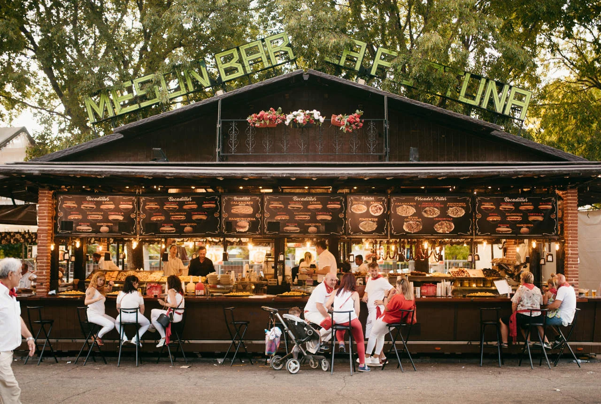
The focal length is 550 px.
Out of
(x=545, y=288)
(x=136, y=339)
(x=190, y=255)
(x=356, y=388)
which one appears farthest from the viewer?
(x=190, y=255)

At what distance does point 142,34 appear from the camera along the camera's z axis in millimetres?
22250

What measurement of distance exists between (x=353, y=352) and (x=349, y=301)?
157 cm

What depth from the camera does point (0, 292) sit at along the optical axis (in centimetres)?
536

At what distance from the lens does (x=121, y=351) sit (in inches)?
400

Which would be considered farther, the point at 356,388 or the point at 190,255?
the point at 190,255

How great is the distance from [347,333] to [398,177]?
3.14 m

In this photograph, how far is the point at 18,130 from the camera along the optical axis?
27.4 meters

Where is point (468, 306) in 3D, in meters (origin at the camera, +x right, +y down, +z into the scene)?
(3.17, 1.97, 10.44)

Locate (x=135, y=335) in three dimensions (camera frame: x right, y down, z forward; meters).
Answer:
(-2.93, 2.38, 9.84)

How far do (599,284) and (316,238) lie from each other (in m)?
9.19

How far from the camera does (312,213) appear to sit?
1132 centimetres

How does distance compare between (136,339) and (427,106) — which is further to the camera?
(427,106)

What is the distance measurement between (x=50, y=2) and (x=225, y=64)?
1068cm

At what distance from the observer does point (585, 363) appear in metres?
10.0

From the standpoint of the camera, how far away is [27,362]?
32.7ft

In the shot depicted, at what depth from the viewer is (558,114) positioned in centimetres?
1958

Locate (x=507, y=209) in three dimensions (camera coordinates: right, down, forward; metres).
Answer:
(4.19, 0.15, 11.21)

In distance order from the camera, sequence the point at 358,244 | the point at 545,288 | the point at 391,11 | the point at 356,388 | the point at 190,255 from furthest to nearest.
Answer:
the point at 190,255, the point at 391,11, the point at 358,244, the point at 545,288, the point at 356,388

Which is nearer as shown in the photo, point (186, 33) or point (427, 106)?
point (427, 106)

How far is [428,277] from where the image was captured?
14.5 metres

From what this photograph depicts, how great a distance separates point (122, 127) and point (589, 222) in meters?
14.4

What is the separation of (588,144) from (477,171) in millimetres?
10456
